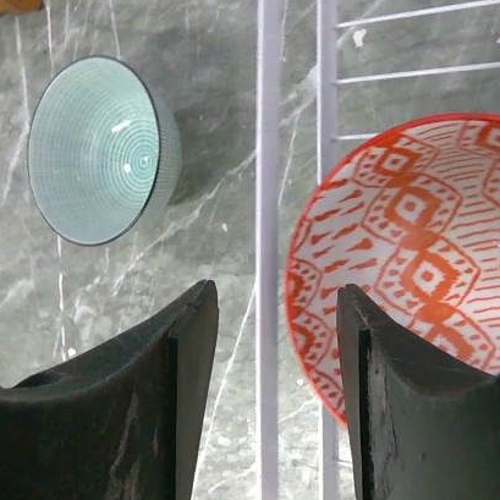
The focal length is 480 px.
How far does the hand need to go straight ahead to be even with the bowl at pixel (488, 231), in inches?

1.3 inches.

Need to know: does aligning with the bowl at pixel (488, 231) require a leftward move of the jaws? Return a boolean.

False

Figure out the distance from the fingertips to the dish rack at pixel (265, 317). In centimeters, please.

3.4 centimeters.

